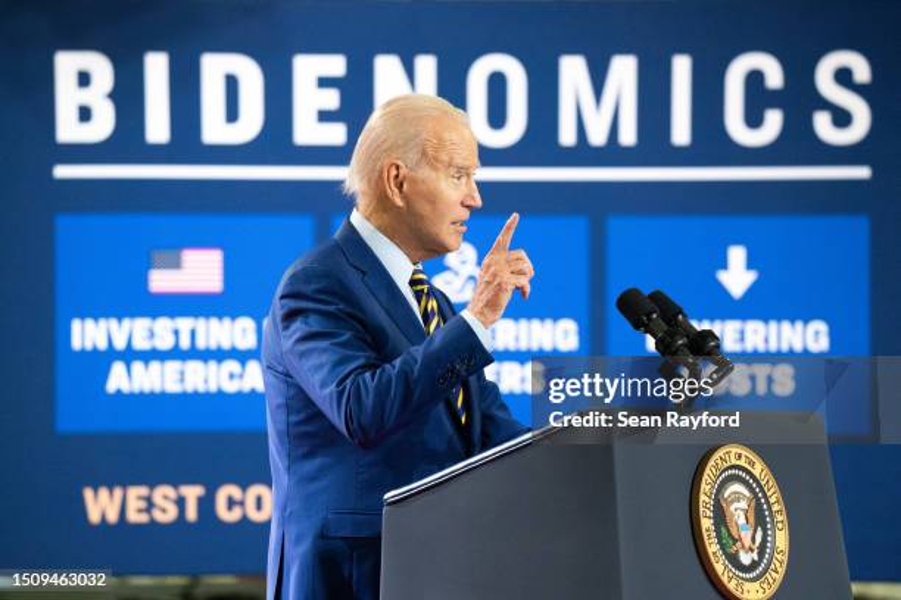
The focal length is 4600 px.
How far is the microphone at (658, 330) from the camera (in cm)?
652.7
